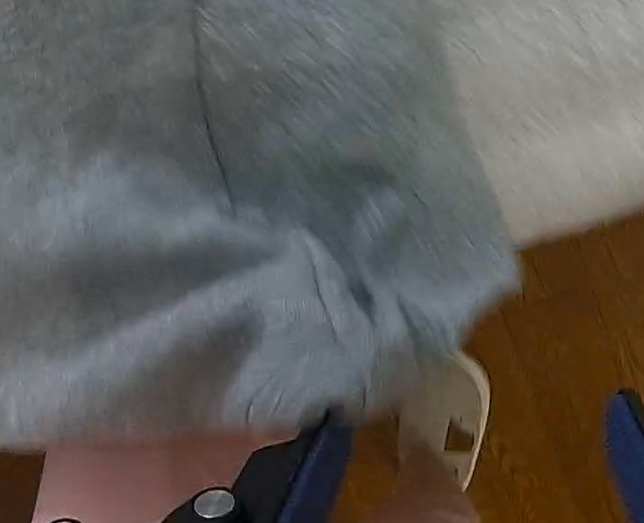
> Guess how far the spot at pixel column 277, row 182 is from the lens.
0.140m.
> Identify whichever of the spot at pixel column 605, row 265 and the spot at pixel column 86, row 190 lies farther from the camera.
The spot at pixel column 605, row 265.
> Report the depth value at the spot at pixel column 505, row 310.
0.707m.
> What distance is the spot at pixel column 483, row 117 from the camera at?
0.175m.
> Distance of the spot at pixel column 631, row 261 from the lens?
0.632m.
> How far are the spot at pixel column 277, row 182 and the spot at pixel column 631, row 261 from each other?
0.639m.
